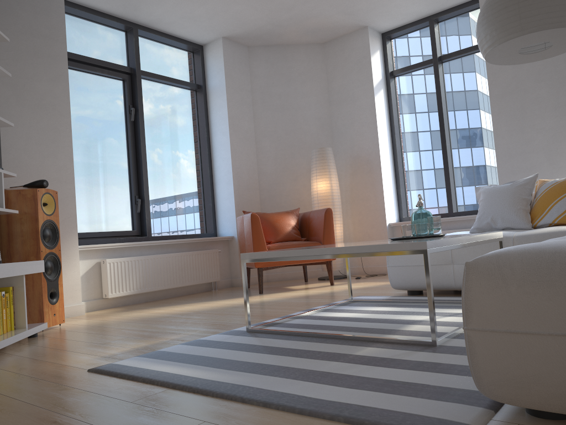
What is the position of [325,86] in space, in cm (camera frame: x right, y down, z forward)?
(55, -162, 632)

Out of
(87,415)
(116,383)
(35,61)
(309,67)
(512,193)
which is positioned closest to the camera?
(87,415)

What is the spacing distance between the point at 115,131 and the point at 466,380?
14.9 feet

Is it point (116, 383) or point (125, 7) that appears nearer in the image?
point (116, 383)

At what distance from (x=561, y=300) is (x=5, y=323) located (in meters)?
3.00

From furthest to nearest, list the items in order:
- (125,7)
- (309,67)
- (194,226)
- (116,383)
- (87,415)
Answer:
(309,67) → (194,226) → (125,7) → (116,383) → (87,415)

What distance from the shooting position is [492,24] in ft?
8.77

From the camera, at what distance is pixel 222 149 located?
19.4 feet

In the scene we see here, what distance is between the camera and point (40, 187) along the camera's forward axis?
3570 mm

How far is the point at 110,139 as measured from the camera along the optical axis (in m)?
5.13

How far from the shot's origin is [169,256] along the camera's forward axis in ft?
16.6

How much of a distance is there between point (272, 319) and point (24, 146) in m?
2.55

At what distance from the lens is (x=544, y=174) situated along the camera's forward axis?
4733mm

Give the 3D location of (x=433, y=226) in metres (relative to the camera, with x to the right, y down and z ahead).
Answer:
(0.87, 0.08, 2.82)

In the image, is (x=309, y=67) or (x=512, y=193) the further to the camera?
(x=309, y=67)

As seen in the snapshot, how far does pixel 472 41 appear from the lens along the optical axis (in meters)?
5.61

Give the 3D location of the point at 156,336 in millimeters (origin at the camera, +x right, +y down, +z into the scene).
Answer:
(-746, 727, 2884)

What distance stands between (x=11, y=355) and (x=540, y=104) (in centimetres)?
484

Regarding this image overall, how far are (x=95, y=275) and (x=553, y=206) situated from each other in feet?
12.7

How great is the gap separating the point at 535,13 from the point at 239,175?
12.8ft

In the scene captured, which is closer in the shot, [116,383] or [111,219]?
[116,383]

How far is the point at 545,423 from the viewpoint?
1199 millimetres

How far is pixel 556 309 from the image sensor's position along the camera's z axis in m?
1.12
